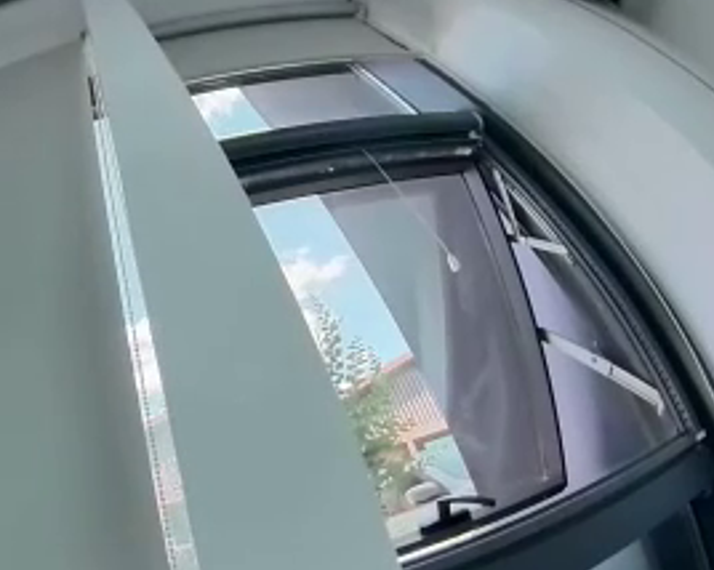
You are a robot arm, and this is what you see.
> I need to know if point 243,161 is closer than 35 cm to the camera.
no
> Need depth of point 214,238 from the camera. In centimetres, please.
It's roughly 27.1 cm from the lens.
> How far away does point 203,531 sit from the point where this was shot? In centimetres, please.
14.6 cm or so.
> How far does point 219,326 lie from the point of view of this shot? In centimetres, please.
Around 22.3 cm.
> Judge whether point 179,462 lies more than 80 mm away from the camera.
yes
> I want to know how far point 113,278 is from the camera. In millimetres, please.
Depth: 420 mm.
